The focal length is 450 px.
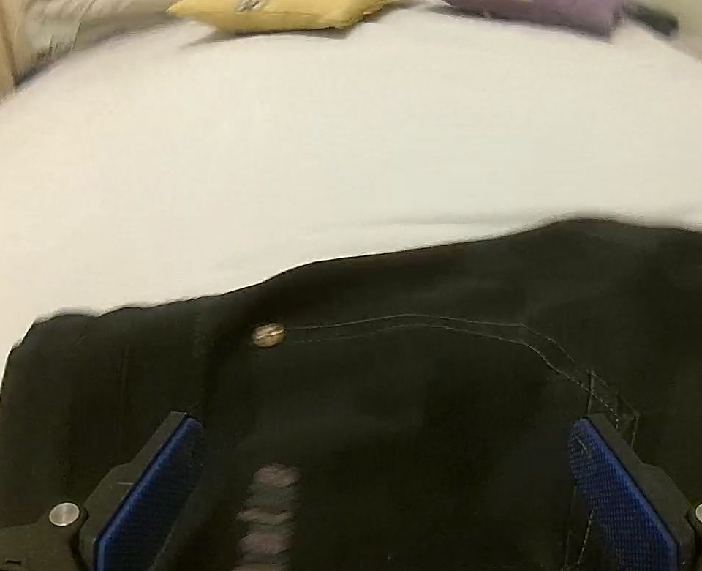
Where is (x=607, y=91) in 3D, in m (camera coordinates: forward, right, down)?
(0.505, 0.338, -0.267)

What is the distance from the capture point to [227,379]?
21.3 cm

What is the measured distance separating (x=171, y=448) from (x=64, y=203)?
0.42 meters

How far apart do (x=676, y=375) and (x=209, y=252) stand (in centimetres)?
29.9

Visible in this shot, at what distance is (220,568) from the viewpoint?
0.15 meters

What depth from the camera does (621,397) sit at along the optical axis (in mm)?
180

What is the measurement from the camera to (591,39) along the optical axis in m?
0.73

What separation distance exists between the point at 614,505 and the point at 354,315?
16.9 cm

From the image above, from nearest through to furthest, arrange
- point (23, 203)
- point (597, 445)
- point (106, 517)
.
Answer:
point (106, 517)
point (597, 445)
point (23, 203)

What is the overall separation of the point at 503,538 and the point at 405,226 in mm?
215

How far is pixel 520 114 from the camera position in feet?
1.46

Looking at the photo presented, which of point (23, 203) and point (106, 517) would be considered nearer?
point (106, 517)

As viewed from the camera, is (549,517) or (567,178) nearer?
(549,517)

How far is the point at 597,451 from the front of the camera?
8.8 centimetres

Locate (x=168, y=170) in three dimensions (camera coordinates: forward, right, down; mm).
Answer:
(420, -183, -114)

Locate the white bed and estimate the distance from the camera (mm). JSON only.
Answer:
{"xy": [327, 170], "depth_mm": 379}

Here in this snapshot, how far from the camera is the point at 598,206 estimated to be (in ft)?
1.02

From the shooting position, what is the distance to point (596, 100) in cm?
47.7
